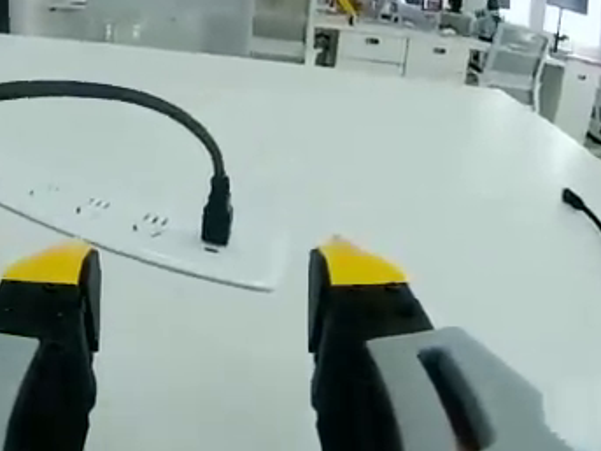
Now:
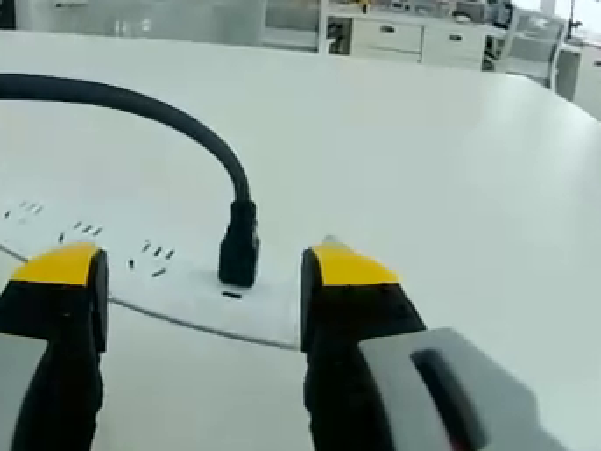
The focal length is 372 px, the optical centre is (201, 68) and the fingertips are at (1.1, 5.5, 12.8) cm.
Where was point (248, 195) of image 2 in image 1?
[223, 171]
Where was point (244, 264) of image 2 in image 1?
[221, 225]
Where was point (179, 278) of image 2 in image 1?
[171, 238]
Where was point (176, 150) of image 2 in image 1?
[163, 132]
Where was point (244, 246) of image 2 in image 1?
[221, 211]
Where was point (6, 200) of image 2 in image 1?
[25, 182]
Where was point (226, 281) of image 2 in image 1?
[207, 240]
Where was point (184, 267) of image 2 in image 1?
[175, 230]
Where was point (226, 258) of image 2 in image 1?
[207, 222]
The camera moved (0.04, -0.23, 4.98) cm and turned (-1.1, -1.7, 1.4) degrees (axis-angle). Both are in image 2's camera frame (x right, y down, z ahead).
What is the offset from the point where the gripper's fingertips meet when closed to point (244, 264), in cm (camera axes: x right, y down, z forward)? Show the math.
Same point in image 1: (221, 225)
Lens distortion: too large to triangulate
Estimated depth: about 14.2 cm
Right of the camera: about 1.8 cm
Down from the camera: about 8.3 cm
From the fingertips = (right, down, depth) - fingertips = (1.8, 8.3, 14.2) - (1.1, 5.5, 12.8) = (0.7, 2.8, 1.4) cm
If I closed now, would that point be between the fingertips? no
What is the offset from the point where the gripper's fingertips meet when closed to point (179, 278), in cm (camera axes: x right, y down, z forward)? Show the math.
Same point in image 1: (171, 238)
Lens distortion: too large to triangulate
Estimated depth: about 15.4 cm
Right of the camera: about -1.0 cm
Down from the camera: about 9.8 cm
From the fingertips = (right, down, depth) - fingertips = (-1.0, 9.8, 15.4) - (1.1, 5.5, 12.8) = (-2.1, 4.3, 2.6) cm
If I closed now, would that point be between the fingertips? no
